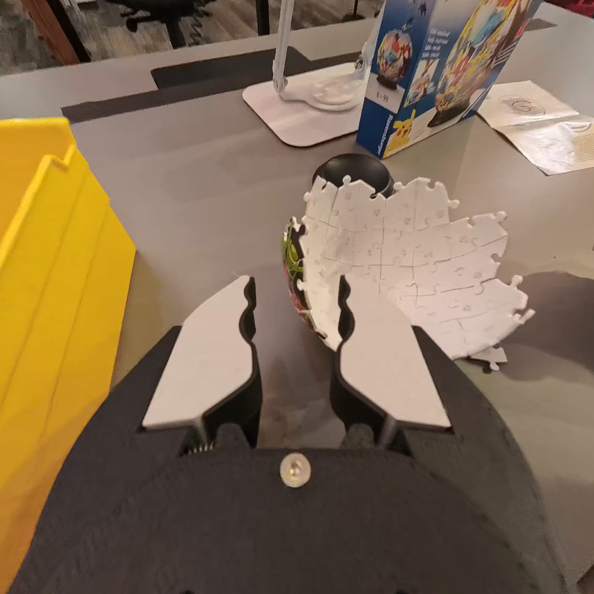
Query: State how much farther from the camera the puzzle box seen at <443, 71> is than the point at <358, 194>. Measure in cm.
Result: From the camera, the puzzle box seen at <443, 71> is more distant than the point at <358, 194> by 6.9 cm.
Query: What is the distance between the camera and the half-built puzzle ball seen at <402, 266>? Measure in cm.
Result: The half-built puzzle ball seen at <402, 266> appears at a camera distance of 19.0 cm.
Query: Which one is closer up, the yellow bin seen at <54, 273> or the point at <238, 322>?
Result: Between the yellow bin seen at <54, 273> and the point at <238, 322>, the one more in the foreground is the point at <238, 322>.
Query: The point at <159, 87> is how far from the camera? Measure in cm.
Result: The camera sees the point at <159, 87> at a depth of 37.5 cm.
Query: What's the camera's distance to the point at <369, 431>? Measure in cm.
Result: The scene depth at the point at <369, 431> is 5.8 cm.
Query: The point at <246, 2> nearer to the lens than the point at <562, 58>? (Y/N)
Result: N
